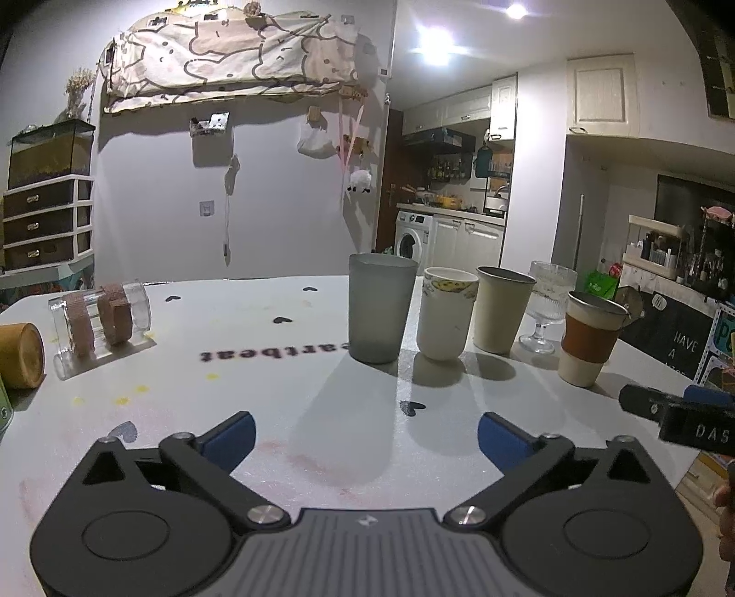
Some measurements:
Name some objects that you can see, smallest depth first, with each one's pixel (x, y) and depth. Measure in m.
1. clear glass cup: [93, 326]; 0.309 m
2. cup with brown sleeve: [594, 323]; 0.324 m
3. gray frosted cup: [381, 286]; 0.345 m
4. white floral cup: [449, 295]; 0.359 m
5. gray frosted cup: [503, 297]; 0.400 m
6. clear glass cup: [547, 302]; 0.419 m
7. white plastic bag: [314, 142]; 1.123 m
8. drawer cabinet: [503, 115]; 1.834 m
9. drawer cabinet: [472, 105]; 2.153 m
10. drawer cabinet: [466, 245]; 2.395 m
11. black range hood: [440, 140]; 2.680 m
12. drawer cabinet: [427, 116]; 2.722 m
13. white washing machine: [413, 230]; 3.031 m

